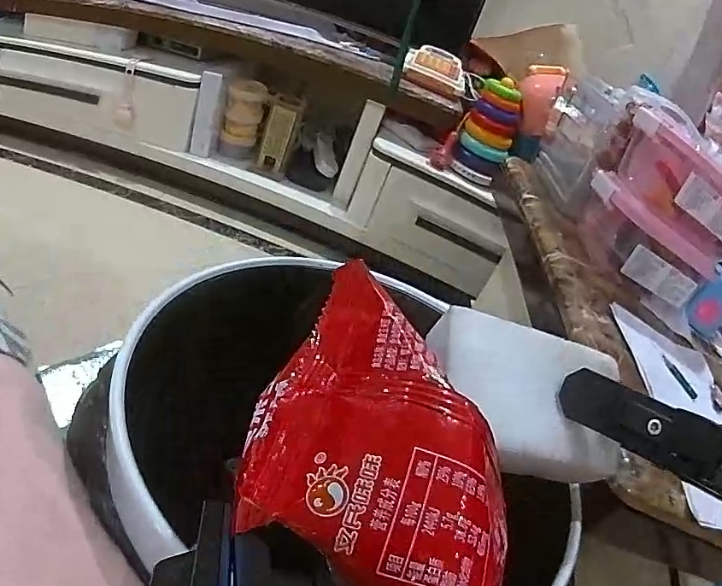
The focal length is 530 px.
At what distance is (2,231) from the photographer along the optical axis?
0.933 meters

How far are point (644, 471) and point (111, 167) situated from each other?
129.7 cm

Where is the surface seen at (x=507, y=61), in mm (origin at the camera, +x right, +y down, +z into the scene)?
(374, -551, 1140)

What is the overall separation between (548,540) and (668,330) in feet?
1.669

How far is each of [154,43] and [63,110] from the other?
0.945ft

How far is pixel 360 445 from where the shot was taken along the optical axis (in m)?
0.098

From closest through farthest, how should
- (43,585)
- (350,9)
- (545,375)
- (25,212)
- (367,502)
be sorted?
1. (367,502)
2. (43,585)
3. (545,375)
4. (25,212)
5. (350,9)

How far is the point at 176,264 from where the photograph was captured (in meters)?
1.045

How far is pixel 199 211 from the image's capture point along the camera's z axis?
1215 mm

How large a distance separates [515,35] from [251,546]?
132.7 cm

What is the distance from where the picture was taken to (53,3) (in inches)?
39.95

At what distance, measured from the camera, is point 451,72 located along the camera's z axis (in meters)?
1.109

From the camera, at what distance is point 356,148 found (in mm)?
1172

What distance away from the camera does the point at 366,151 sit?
46.39 inches

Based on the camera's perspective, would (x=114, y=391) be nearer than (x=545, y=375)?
Yes

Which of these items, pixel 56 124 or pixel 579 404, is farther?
pixel 56 124

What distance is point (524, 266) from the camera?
25.71 inches

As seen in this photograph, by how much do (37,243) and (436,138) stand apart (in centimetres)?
89.3

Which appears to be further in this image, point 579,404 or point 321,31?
point 321,31

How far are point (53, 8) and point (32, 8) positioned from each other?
0.067m

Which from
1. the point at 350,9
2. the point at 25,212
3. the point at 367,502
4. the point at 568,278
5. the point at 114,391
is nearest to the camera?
the point at 367,502

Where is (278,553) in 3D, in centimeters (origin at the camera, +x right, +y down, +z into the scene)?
(-1.4, 4.8, 8.7)

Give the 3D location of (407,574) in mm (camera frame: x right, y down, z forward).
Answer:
(11, 50, 86)
